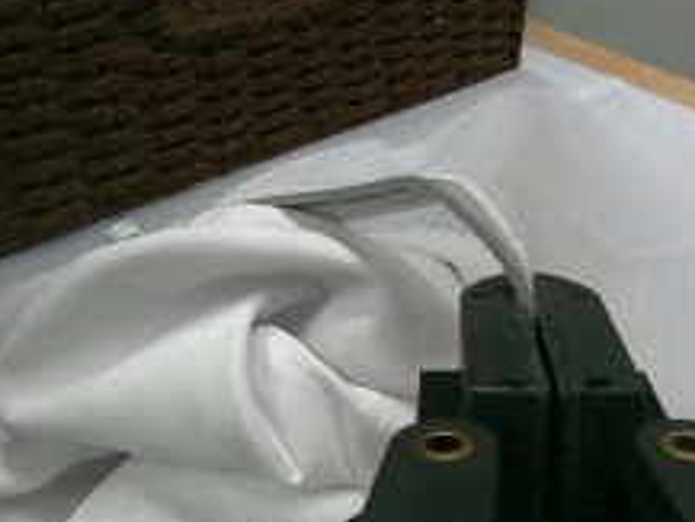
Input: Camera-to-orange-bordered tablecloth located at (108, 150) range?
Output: no orange-bordered tablecloth visible
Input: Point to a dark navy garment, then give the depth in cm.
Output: not visible
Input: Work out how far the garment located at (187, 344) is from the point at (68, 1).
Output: 21.0 cm
